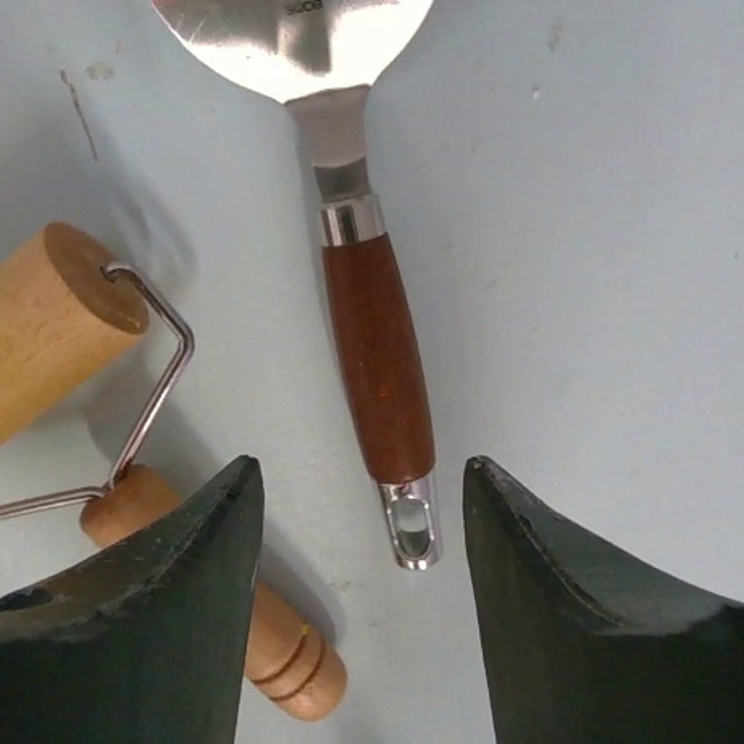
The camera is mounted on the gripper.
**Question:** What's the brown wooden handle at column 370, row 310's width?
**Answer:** It's about 2.3 cm across.

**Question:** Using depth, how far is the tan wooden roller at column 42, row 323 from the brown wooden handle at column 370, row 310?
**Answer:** That's roughly 8.9 cm.

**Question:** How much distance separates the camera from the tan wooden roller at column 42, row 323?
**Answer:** Looks like 18.4 cm.

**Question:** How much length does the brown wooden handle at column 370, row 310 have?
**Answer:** 7.5 cm or so.

